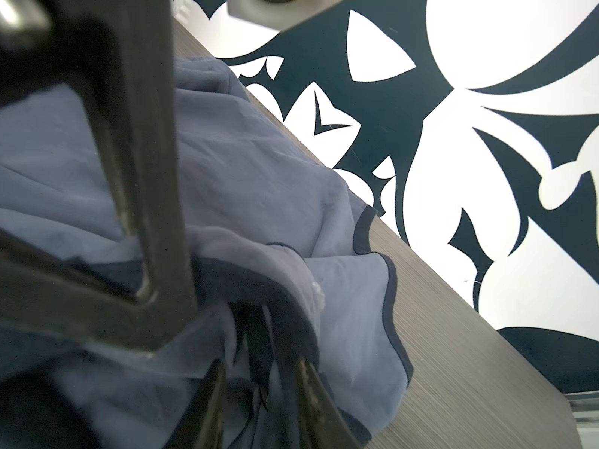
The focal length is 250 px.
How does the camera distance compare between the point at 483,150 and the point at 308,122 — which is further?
the point at 308,122

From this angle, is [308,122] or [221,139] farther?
[308,122]

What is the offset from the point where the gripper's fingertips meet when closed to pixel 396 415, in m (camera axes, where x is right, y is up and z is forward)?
(0.104, -0.116, 0.157)

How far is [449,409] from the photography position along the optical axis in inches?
11.51

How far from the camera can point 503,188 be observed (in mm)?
385

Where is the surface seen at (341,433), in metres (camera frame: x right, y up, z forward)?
(0.010, -0.049, 0.065)

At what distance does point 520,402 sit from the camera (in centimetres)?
37.5

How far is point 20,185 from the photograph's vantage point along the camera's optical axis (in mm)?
155

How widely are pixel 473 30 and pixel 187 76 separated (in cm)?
34.9

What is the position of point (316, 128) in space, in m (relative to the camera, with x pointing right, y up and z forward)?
(0.026, 0.158, 0.452)

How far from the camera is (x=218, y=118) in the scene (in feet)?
1.067

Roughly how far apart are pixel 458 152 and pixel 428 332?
234mm

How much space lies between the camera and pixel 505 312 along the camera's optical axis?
17.80 inches

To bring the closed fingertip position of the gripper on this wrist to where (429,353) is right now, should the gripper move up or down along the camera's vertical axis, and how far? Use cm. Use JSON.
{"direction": "down", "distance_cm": 9.4}

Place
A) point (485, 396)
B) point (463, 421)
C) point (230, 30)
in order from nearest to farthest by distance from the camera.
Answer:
point (463, 421), point (485, 396), point (230, 30)

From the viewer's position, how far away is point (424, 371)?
0.993ft

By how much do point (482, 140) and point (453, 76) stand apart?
0.088 m

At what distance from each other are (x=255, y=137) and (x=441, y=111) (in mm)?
257

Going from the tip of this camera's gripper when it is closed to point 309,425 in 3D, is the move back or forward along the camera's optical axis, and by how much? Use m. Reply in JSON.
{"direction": "back", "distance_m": 0.021}

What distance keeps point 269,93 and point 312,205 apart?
0.812 feet

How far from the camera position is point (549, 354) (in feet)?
1.481

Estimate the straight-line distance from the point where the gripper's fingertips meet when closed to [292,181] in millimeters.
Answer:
263

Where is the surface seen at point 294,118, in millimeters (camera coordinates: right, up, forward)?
(-14, 182, 464)

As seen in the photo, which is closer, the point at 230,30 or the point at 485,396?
the point at 485,396

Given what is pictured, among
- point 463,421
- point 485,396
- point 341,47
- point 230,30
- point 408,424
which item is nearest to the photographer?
point 408,424

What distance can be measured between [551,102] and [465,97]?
0.081m

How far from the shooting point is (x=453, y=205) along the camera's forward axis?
0.419 meters
